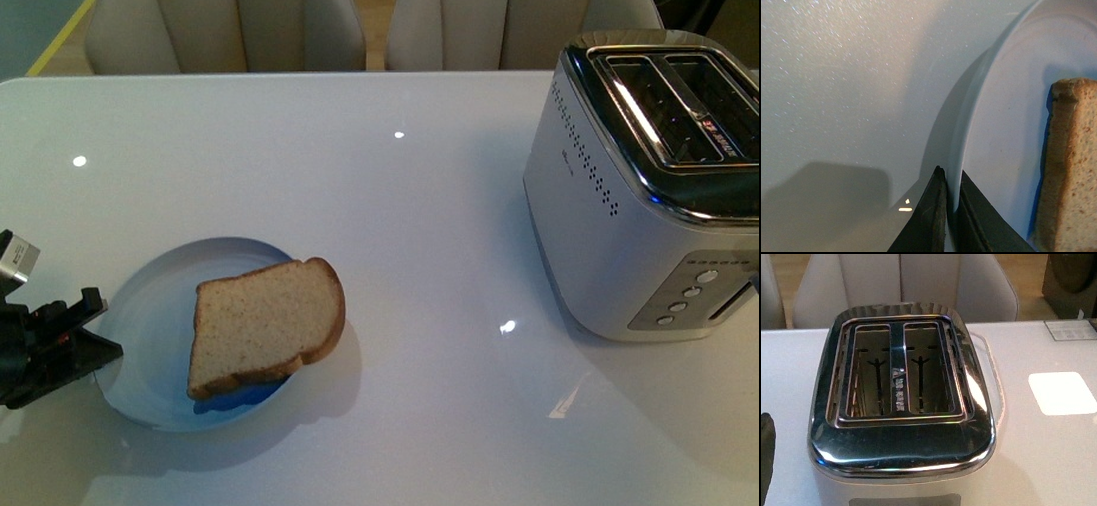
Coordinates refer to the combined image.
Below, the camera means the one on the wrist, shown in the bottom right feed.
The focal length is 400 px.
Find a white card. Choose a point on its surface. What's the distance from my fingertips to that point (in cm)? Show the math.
Where the fingertips would meet: at (936, 430), depth ~ 10.0 cm
White card: at (1063, 391), depth ~ 63.3 cm
Forward = object depth - fingertip depth = 63.3 - 10.0 = 53.3 cm
Right of the fingertips ~ 24.5 cm
Down from the fingertips ~ 5.9 cm
Total distance = sqrt(forward**2 + right**2 + down**2) = sqrt(53.3**2 + 24.5**2 + 5.9**2) = 59.0 cm
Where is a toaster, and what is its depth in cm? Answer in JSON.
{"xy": [899, 425], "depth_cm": 31.0}
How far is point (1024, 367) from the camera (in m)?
0.685
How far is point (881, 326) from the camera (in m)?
0.444
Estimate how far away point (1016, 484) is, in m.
0.485
